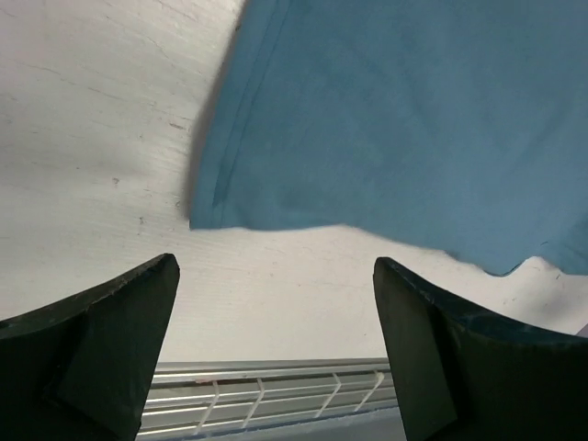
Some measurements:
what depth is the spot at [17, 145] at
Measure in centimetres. 15.3 cm
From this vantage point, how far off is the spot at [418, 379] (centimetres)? 10.0 cm
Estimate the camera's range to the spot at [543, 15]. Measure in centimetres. 21.7 cm
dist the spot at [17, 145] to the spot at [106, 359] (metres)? 0.113 m
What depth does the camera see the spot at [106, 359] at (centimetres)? 9.4 cm
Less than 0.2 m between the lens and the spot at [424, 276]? No
